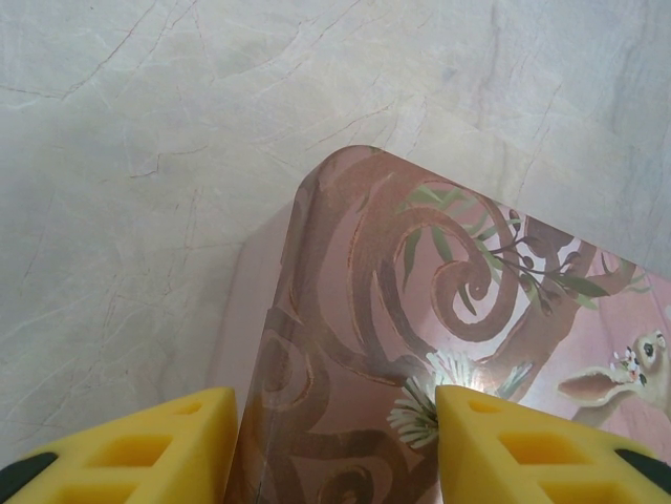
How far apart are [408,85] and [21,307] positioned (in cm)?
19.9

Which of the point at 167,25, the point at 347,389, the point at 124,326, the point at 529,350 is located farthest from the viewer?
the point at 167,25

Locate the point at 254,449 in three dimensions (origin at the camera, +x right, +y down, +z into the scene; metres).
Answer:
(-0.013, 0.035, 0.073)

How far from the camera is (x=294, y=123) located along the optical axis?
7.34 inches

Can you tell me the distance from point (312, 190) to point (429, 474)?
6.3 cm

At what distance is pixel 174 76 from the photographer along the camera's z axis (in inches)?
6.56

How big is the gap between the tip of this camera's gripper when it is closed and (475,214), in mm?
58

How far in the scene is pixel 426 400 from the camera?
0.087m

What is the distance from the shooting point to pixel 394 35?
223mm

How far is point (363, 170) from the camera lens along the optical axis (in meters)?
0.091

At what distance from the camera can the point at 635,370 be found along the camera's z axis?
0.397 feet

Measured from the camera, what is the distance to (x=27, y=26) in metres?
0.147

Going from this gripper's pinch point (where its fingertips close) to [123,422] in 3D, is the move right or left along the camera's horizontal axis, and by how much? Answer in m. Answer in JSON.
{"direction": "left", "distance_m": 0.037}

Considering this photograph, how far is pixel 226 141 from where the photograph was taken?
0.562ft

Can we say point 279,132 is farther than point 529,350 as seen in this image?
Yes

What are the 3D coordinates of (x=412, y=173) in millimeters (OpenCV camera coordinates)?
(19, -19, 96)

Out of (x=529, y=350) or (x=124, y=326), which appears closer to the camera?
(x=529, y=350)

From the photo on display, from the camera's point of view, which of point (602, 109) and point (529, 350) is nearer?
point (529, 350)

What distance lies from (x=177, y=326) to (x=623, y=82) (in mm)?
368

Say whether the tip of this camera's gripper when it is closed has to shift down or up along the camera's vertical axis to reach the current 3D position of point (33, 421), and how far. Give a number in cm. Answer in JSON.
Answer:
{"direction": "down", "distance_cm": 1.8}

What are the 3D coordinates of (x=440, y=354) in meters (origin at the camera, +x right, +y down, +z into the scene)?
(0.025, 0.022, 0.091)

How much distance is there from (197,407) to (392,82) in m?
0.191

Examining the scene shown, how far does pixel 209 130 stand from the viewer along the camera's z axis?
0.169 m

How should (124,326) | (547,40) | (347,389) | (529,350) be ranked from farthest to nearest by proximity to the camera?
(547,40) → (124,326) → (529,350) → (347,389)

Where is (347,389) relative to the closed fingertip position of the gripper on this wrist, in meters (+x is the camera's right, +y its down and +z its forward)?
(0.003, -0.009, -0.013)

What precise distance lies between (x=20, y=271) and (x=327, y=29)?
0.170m

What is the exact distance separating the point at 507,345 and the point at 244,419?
2.54 inches
